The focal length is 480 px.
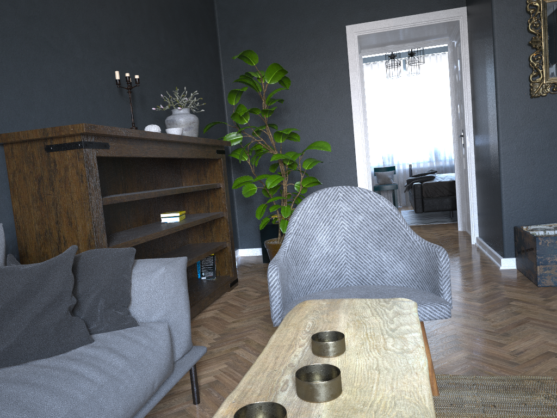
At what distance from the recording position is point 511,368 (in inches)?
78.5

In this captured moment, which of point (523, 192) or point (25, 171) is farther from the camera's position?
point (523, 192)

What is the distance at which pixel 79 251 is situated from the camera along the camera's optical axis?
7.04ft

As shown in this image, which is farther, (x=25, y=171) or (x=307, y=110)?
(x=307, y=110)

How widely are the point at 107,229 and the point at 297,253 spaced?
1483 millimetres

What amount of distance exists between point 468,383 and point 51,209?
190cm

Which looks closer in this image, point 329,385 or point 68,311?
point 329,385

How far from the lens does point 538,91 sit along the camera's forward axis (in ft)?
11.4

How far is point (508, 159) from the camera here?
3609 mm

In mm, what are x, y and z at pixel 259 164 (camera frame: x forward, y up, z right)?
(5215, 569, -203)

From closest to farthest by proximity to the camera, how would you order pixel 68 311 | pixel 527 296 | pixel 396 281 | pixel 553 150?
pixel 68 311 → pixel 396 281 → pixel 527 296 → pixel 553 150

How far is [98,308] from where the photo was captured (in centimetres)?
160

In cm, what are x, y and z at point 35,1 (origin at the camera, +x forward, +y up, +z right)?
(246, 110, -124)

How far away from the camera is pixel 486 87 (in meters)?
3.92

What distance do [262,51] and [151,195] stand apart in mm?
2915

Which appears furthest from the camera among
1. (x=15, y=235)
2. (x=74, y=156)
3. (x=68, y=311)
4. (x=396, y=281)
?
(x=15, y=235)

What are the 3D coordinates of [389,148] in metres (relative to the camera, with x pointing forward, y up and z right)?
(9.26, 1.31, 2.14)

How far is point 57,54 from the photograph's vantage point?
8.55 ft

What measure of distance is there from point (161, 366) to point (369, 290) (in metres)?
0.80

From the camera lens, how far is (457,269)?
381 cm

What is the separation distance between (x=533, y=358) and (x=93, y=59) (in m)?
2.84

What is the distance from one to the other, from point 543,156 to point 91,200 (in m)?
3.15

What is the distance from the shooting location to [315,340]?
0.93 m
